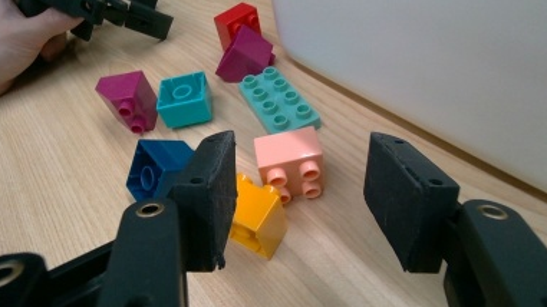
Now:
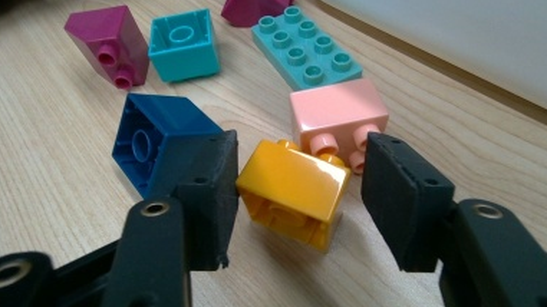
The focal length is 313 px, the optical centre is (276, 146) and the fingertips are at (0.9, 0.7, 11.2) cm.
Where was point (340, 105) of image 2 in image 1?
[290, 147]
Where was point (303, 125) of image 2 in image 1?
[261, 162]
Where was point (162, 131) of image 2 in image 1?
[162, 167]
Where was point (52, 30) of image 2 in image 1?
[85, 87]
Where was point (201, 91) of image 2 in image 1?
[197, 134]
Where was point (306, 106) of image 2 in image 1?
[264, 148]
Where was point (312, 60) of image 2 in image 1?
[280, 110]
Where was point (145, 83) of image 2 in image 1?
[154, 129]
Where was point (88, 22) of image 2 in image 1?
[112, 84]
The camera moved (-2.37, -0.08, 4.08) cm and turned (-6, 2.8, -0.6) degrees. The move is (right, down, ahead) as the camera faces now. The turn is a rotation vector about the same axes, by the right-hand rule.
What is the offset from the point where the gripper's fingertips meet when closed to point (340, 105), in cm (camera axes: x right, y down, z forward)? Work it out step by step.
Match in image 1: (290, 147)
Lens distortion: small
With the camera's turn undone = (290, 147) rotated by (6, -2.8, 0.6) degrees = (275, 114)
Parallax in x = 275 - 340 = -65 px
Pixels from centre = 275 - 276 = -1 px
Depth = (focal length · move right - pixels from centre · move ahead) / parallax = (313 · (-2.37) - (-1) · 4.08) / (-65) = (-741.81 - (-4.08)) / (-65) = -737.73 / (-65) = 11.3 cm
Right of the camera = (x - centre x) · depth / focal length = (340 - 276) · 11.3 / 313 = 2.3 cm
Down from the camera = (y - centre y) · depth / focal length = (105 - 146) · 11.3 / 313 = -1.5 cm
Offset = (right, down, depth) - fingertips = (2.3, -1.5, 11.3) - (0.9, 0.7, 11.2) = (1.4, -2.2, 0.1) cm
If I closed now, would that point be between the fingertips? no
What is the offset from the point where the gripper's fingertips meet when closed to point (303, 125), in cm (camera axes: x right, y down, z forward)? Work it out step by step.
Match in image 1: (261, 162)
Lens distortion: small
With the camera's turn undone = (261, 162) rotated by (6, -2.8, 0.6) degrees = (246, 129)
Parallax in x = 246 - 303 = -57 px
Pixels from centre = 246 - 276 = -30 px
Depth = (focal length · move right - pixels from centre · move ahead) / parallax = (313 · (-2.37) - (-30) · 4.08) / (-57) = (-741.81 - (-122.4)) / (-57) = -619.41 / (-57) = 10.9 cm
Right of the camera = (x - centre x) · depth / focal length = (303 - 276) · 10.9 / 313 = 0.9 cm
Down from the camera = (y - centre y) · depth / focal length = (125 - 146) · 10.9 / 313 = -0.7 cm
Offset = (right, down, depth) - fingertips = (0.9, -0.7, 10.9) - (0.9, 0.7, 11.2) = (0.0, -1.4, -0.3) cm
If I closed now, would that point be between the fingertips? maybe
